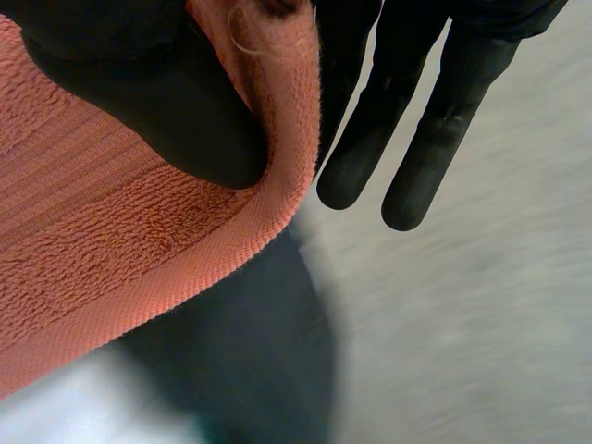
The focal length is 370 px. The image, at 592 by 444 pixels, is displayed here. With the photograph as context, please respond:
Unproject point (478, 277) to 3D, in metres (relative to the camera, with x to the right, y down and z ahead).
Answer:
(0.319, 0.101, 0.622)

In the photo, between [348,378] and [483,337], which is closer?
[483,337]

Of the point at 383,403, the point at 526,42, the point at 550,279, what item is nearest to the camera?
the point at 526,42

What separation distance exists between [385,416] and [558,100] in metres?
0.661

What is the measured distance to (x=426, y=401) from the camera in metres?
0.721

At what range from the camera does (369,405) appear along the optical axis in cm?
76.7

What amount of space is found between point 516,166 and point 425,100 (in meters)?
0.172

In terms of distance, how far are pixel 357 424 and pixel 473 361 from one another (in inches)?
11.53

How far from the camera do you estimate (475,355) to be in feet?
2.173

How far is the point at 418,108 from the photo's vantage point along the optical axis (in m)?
0.572

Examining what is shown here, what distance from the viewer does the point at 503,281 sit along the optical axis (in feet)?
2.003

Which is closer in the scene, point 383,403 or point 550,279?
point 550,279

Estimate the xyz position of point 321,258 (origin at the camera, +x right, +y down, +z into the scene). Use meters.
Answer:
(0.055, 0.076, 0.699)

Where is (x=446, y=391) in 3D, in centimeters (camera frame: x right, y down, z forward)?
(29.8, 33.5, 70.1)

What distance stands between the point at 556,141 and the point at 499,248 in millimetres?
183

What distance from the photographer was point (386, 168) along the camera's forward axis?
0.615m

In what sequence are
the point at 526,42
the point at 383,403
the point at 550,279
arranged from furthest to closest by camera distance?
the point at 383,403, the point at 550,279, the point at 526,42

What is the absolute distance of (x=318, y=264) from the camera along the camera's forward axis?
0.700 metres

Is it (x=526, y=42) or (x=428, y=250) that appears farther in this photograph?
(x=428, y=250)

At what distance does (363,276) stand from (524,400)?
1.214 ft

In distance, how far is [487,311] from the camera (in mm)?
633

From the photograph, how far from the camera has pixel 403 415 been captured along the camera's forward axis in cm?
74.6

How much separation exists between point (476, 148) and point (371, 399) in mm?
540
